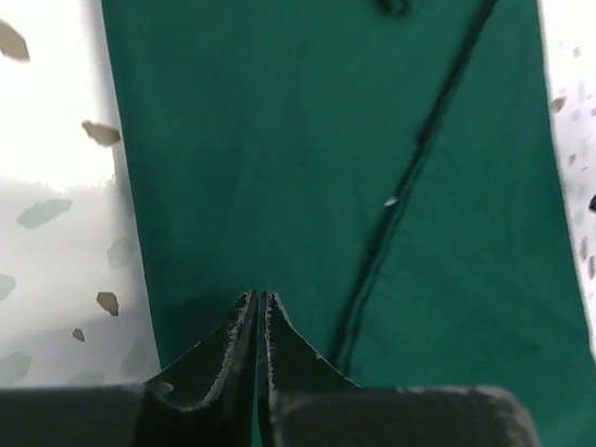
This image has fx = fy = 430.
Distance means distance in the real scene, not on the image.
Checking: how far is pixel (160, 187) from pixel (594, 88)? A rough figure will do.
38 cm.
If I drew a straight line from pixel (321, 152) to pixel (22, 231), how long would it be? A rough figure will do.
12 cm.
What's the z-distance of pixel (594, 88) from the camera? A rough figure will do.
37 cm.
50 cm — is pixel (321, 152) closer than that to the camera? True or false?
True.
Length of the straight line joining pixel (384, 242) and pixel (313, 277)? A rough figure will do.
4 cm.
